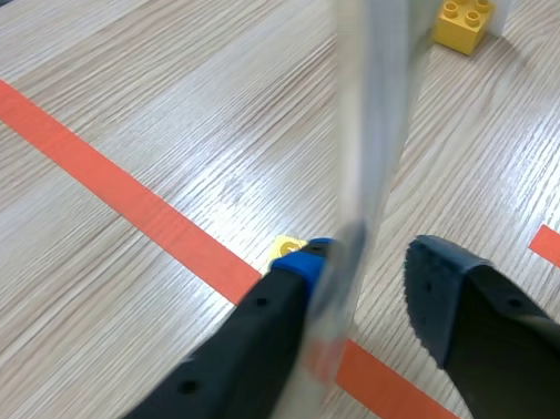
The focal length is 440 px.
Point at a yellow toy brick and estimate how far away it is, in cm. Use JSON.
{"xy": [464, 17], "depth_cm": 29.8}
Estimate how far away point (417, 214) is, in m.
0.242
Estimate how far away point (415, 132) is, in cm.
27.2
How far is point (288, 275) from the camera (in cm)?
10.6
